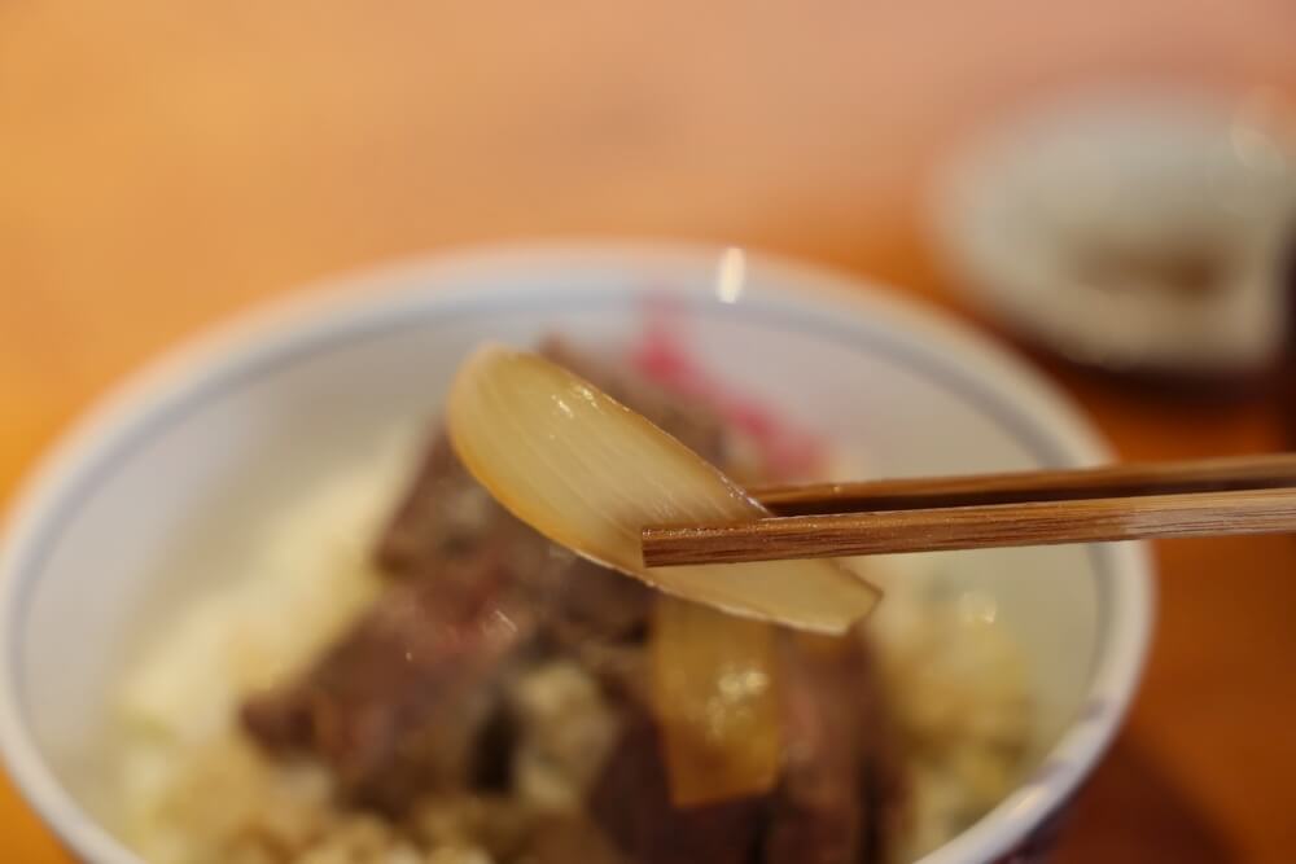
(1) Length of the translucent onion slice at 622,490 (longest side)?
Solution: Around 5.5 centimeters.
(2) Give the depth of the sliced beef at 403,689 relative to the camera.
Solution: Around 26.5 centimeters.
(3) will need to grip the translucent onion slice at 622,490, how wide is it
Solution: Around 1.7 centimeters.
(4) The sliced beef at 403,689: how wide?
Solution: Around 2.7 centimeters.
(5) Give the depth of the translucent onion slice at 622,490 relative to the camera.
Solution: Around 22.0 centimeters.
